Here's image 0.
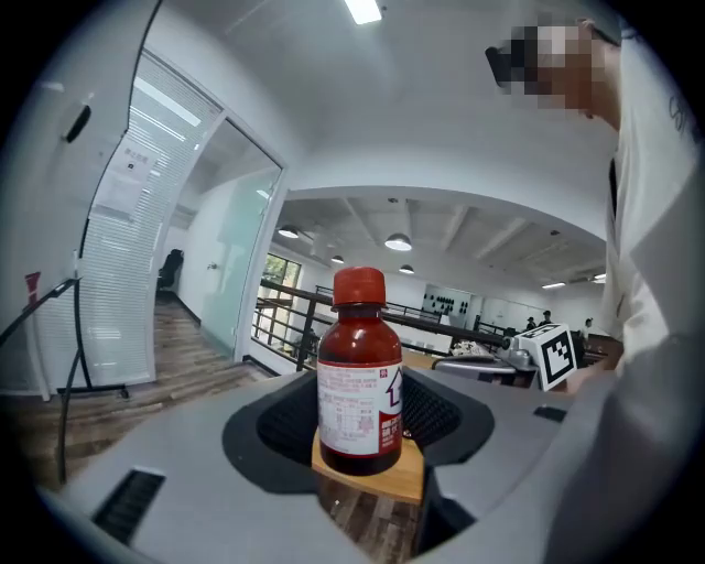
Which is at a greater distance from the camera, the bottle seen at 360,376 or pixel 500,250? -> pixel 500,250
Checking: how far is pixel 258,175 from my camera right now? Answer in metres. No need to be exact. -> ~1.8 m
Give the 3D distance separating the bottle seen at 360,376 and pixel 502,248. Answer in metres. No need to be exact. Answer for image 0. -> ~6.2 m
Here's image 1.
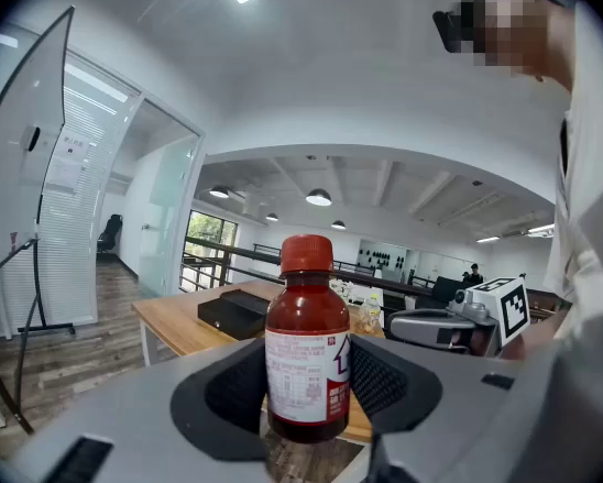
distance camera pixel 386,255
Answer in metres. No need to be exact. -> ~6.6 m
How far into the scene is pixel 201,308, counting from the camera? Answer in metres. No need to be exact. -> ~0.5 m
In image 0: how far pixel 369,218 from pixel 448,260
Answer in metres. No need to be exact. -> ~3.6 m
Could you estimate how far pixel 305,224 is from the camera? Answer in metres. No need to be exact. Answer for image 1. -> ~7.0 m
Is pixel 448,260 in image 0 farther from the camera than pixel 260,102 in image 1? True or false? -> true
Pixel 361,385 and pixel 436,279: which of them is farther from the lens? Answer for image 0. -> pixel 436,279
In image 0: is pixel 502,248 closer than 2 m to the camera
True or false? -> false
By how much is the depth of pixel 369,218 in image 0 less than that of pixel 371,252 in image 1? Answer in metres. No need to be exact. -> 1.9 m
